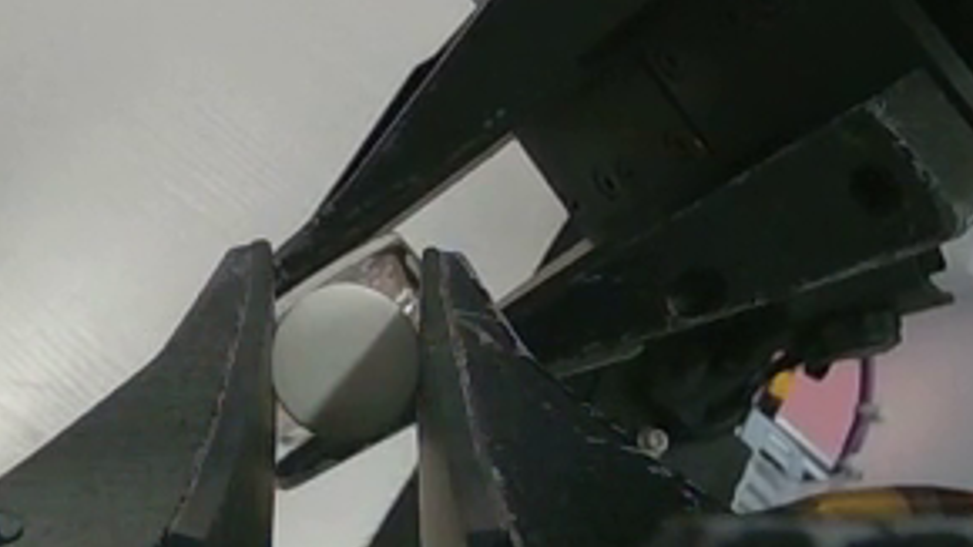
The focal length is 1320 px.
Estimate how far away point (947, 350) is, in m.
0.697
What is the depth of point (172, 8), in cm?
59.1
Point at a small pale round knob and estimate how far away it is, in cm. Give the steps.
Pixel: (347, 347)
Opposite edges: (345, 283), (345, 444)
Size in the image = 444 - 283 = 161 px
True size: about 1.6 cm
Depth = focal length * true size / size in the image = 1320 * 1.6 / 161 = 13.1 cm
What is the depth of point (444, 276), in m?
0.133
